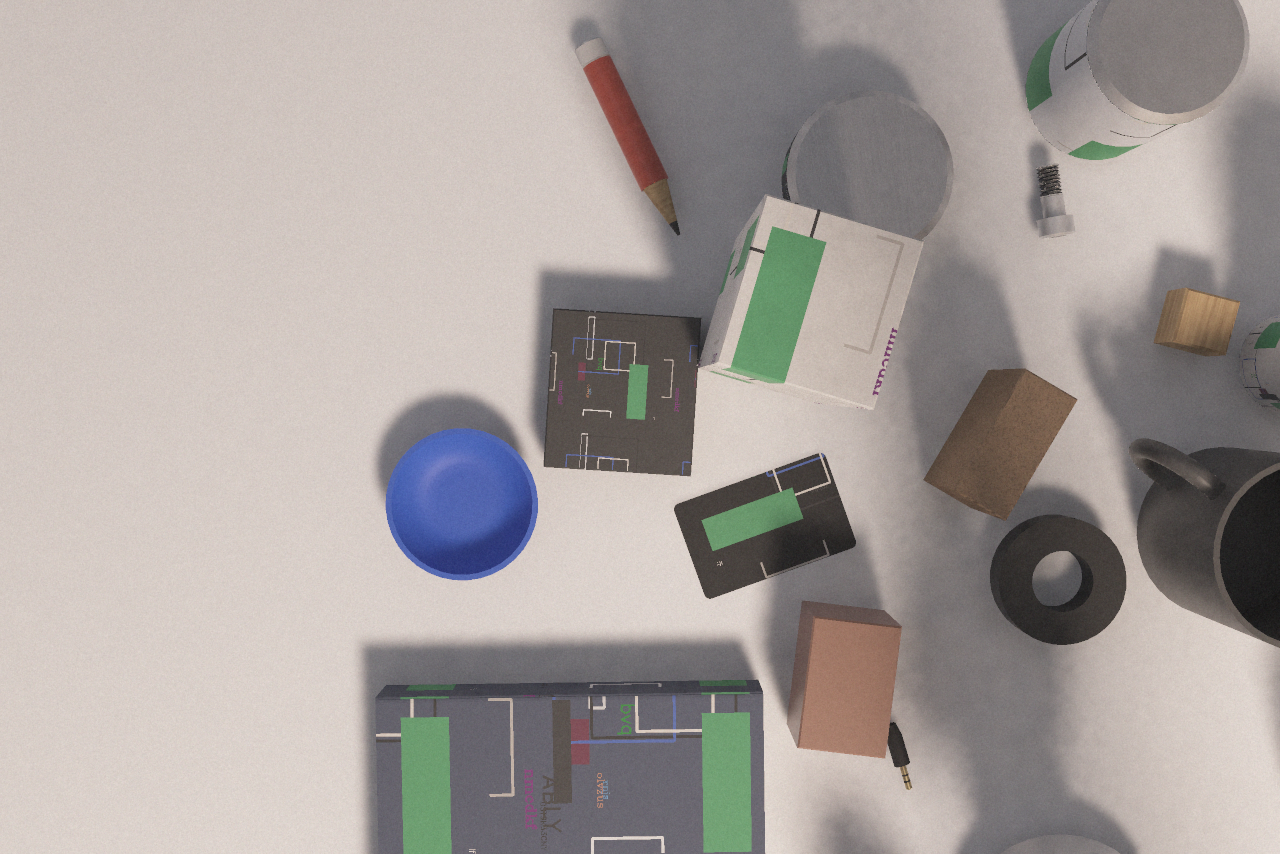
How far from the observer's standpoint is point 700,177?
74.7cm

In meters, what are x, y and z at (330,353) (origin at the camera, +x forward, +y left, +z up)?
(0.750, 0.165, 0.039)

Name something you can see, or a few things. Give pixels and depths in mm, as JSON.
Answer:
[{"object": "card", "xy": [765, 525], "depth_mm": 751}]

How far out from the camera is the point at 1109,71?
636 mm

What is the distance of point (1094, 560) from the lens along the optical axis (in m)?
0.734

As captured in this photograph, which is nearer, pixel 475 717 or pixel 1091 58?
pixel 1091 58

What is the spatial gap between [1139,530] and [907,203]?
0.708 ft

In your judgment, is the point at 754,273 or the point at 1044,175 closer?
the point at 754,273

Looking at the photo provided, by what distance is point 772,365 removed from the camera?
56.6cm

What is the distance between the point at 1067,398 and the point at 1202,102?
0.483ft

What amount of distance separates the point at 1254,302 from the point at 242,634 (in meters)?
0.568

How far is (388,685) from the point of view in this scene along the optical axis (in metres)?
0.754

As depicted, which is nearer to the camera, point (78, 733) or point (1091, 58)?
point (1091, 58)

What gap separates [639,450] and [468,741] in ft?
0.571

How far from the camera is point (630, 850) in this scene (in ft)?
2.385

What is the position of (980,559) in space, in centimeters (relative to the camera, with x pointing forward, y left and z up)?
(75.3, -18.2, -7.1)

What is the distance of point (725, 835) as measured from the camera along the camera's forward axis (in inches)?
28.61

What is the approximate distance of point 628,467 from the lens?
726mm
